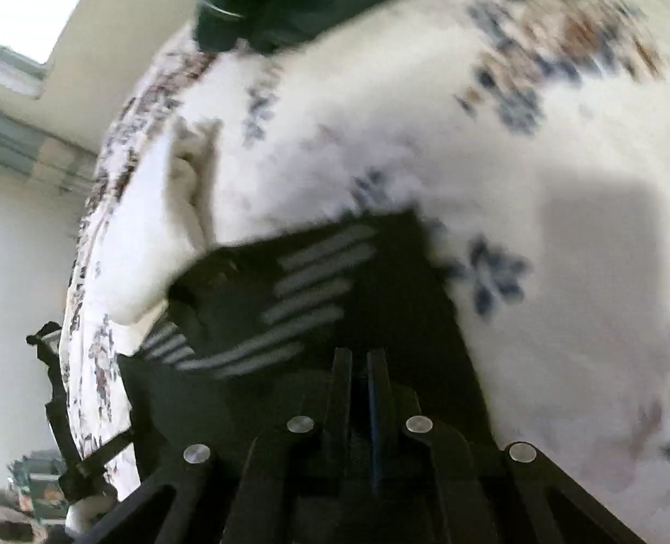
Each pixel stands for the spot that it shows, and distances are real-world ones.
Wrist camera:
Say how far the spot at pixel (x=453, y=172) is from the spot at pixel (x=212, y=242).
31.0cm
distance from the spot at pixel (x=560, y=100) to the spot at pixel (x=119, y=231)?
64.2cm
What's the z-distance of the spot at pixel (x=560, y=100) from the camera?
21.8cm
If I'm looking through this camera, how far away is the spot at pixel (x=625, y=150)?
18.1cm
